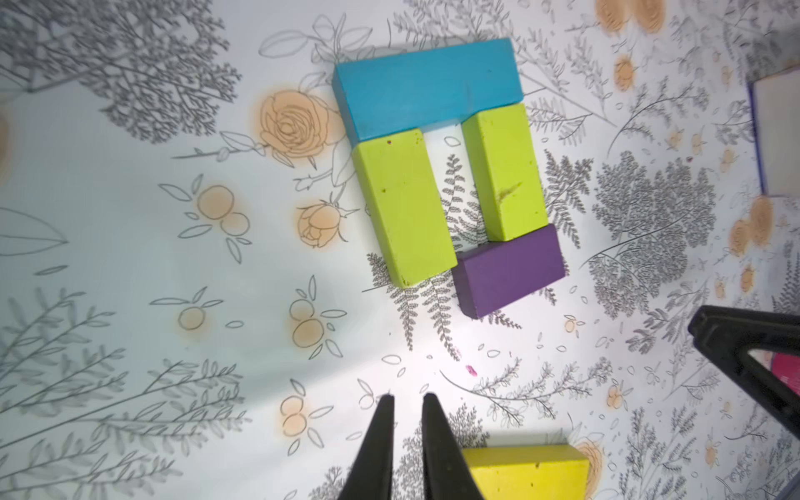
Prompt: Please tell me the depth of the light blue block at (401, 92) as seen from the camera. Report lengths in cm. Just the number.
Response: 11.9

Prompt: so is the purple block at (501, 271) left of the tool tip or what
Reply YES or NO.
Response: NO

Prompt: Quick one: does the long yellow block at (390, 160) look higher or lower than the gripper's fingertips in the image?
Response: higher

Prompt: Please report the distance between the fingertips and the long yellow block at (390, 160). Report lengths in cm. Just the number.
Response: 8.8

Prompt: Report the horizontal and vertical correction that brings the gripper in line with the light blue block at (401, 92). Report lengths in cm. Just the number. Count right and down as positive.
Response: (-0.1, -8.9)

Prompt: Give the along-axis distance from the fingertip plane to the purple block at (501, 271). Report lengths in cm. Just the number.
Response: 5.7

